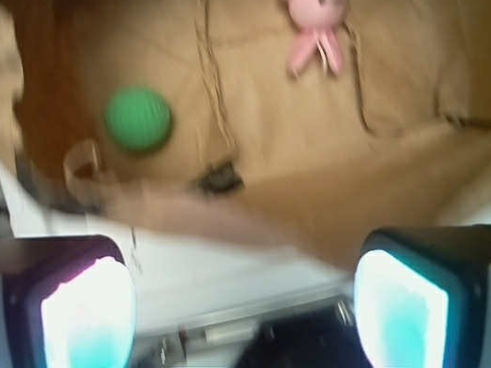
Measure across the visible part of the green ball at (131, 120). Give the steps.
Real size ~ 4.5 cm
Endpoints: (105, 120), (171, 120)
Apparent size = 171 - 105 = 66 px
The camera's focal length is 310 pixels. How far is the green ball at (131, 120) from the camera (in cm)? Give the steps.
Depth = focal length * real size / apparent size = 310 * 4.5 / 66 = 21.1 cm
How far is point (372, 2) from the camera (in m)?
0.225
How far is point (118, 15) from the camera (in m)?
0.221
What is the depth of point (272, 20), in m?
0.229
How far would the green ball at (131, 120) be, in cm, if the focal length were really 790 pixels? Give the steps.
Depth = focal length * real size / apparent size = 790 * 4.5 / 66 = 53.9 cm
